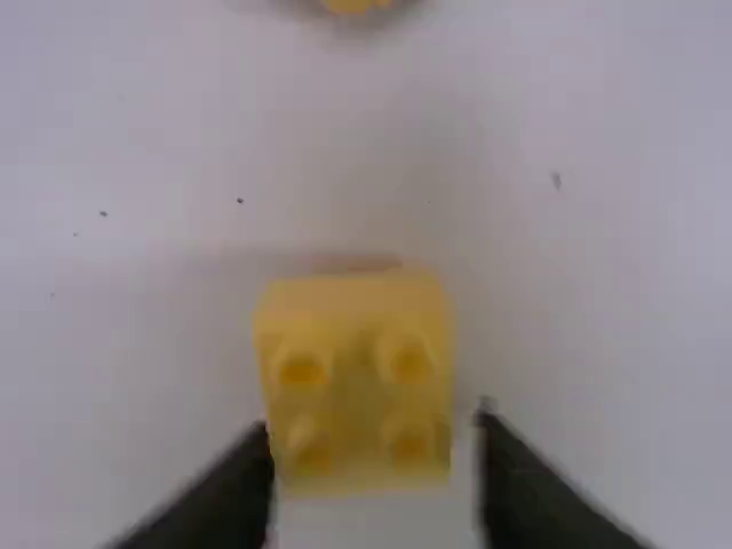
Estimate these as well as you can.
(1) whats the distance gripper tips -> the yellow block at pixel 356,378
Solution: 1.2 inches
